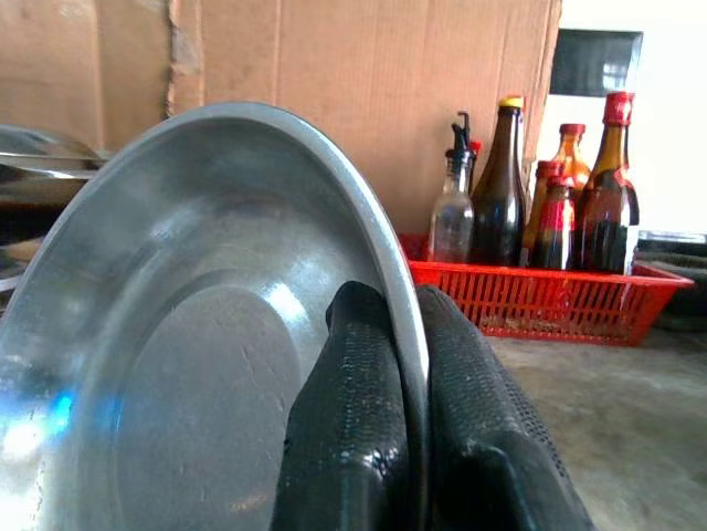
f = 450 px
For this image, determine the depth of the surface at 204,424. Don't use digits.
Thirteen centimetres.

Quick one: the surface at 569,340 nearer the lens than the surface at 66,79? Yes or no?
Yes.

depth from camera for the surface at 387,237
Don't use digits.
Eight centimetres.

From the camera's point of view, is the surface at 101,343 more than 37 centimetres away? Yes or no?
No.

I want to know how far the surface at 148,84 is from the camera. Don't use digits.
Sixty-nine centimetres.

